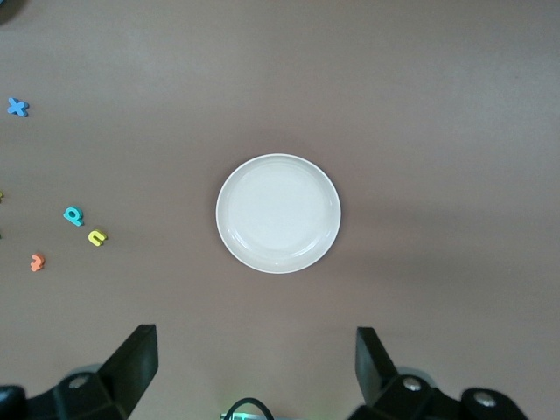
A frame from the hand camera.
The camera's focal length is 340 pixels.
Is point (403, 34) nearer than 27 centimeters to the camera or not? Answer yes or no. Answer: no
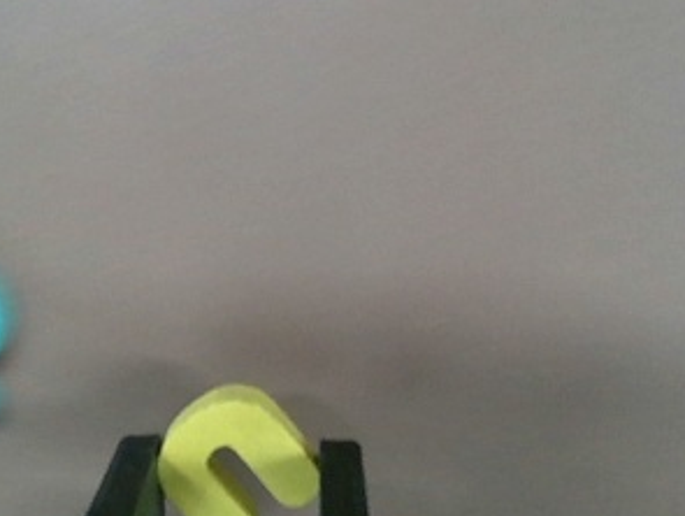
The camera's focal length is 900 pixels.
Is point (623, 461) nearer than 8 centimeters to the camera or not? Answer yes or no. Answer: no
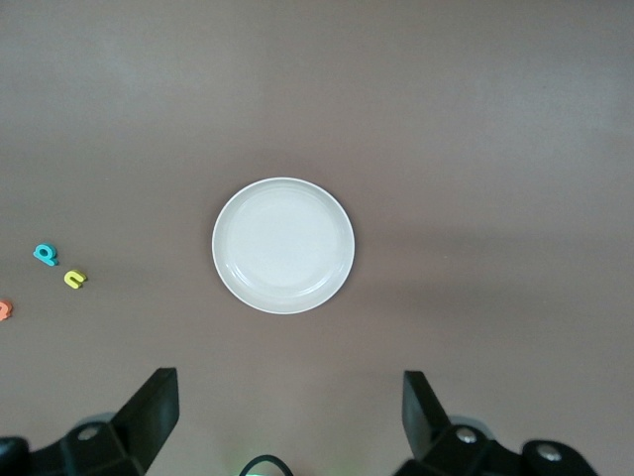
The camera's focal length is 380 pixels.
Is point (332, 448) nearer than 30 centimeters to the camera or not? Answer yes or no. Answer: no
